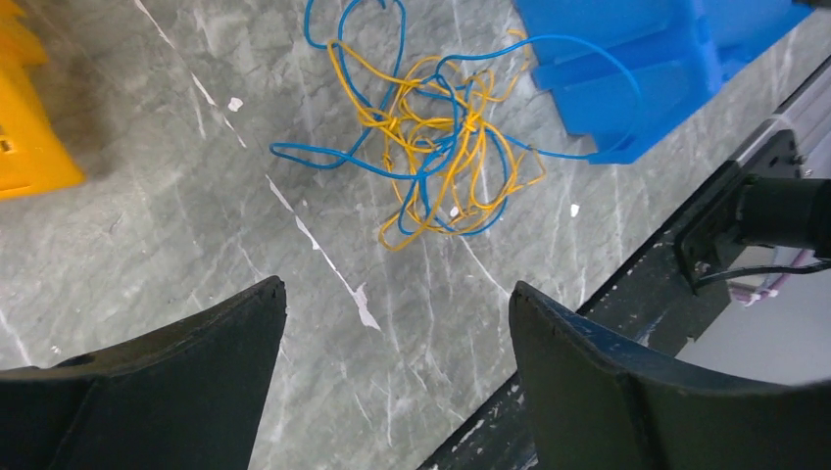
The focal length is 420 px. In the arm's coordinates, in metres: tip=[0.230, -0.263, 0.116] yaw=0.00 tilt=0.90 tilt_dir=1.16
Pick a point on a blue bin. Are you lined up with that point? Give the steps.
Blue bin: pixel (685, 43)
Where the gripper would land if it went straight down: (322, 253)
Gap right in the picture ≈ 0.142 m
Gap up in the picture ≈ 0.105 m
Picture right, in the arm's axes = (cos(yaw), sin(yaw)) = (cos(0.00), sin(0.00)) = (1.000, 0.000)
Picture up, in the arm's axes = (-sin(yaw), cos(yaw)) = (0.000, 1.000)
Move = gap right * picture right + gap up * picture up = 0.142 * (1.000, 0.000) + 0.105 * (0.000, 1.000) = (0.142, 0.105) m
Target = tip + move = (0.230, -0.263) + (0.142, 0.105) = (0.372, -0.158) m
Distance to move = sqrt(0.142^2 + 0.105^2) = 0.177 m
Lined up (within 0.02 m)? 0.177 >= 0.02, so no
